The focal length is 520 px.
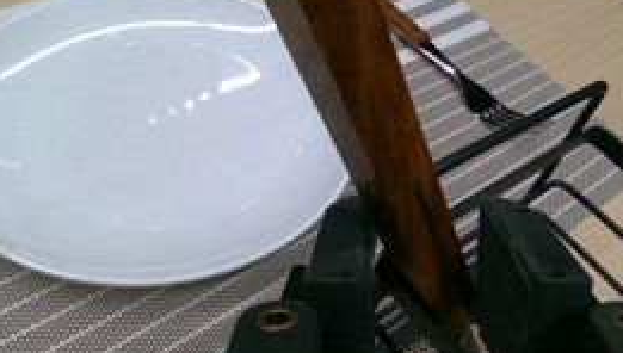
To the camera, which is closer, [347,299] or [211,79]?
[347,299]

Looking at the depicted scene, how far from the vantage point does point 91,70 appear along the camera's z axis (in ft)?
1.00

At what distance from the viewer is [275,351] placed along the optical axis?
6.4 cm

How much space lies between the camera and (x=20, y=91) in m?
0.29

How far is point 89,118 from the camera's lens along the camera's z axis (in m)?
0.28

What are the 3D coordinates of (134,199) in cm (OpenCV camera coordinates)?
(-8.1, 1.1, 25.6)

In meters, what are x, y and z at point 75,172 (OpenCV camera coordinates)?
(-0.110, -0.001, 0.263)

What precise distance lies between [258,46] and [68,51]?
103 mm

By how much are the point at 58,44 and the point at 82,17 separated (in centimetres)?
2.1

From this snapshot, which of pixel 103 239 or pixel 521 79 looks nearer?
pixel 103 239

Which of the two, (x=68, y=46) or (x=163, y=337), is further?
(x=68, y=46)

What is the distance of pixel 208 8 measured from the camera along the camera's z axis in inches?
13.00

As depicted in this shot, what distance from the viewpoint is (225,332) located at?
0.732ft

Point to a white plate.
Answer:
[120,129]

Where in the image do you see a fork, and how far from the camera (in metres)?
[464, 77], 0.331 metres

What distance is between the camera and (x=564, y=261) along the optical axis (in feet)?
0.24

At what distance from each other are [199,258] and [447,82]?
7.80 inches

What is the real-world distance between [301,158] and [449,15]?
18.4 centimetres

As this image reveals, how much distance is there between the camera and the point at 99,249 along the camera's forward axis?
234 mm
